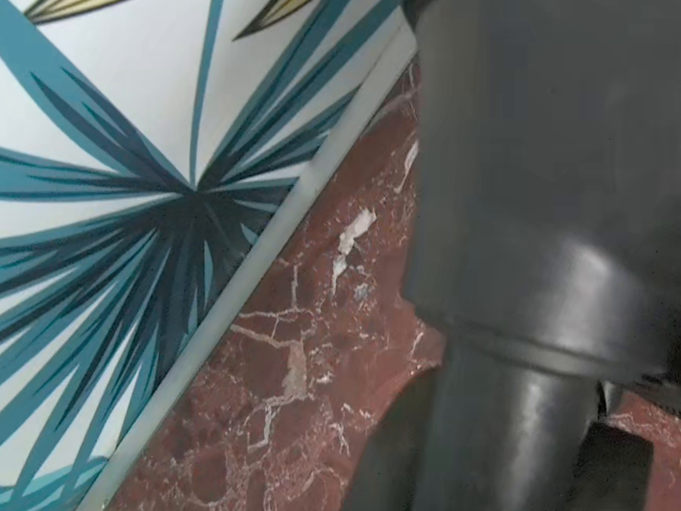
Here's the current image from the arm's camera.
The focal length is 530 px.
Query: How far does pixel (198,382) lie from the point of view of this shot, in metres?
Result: That's 0.416 m.
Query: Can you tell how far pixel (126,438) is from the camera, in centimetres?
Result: 47.2 cm, roughly.
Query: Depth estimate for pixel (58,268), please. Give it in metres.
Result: Somewhere near 0.344 m.
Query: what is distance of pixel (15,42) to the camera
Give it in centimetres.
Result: I'd say 26.3 cm.
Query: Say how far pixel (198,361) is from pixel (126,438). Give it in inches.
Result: About 4.2 in.
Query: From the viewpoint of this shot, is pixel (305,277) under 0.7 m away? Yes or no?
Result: Yes
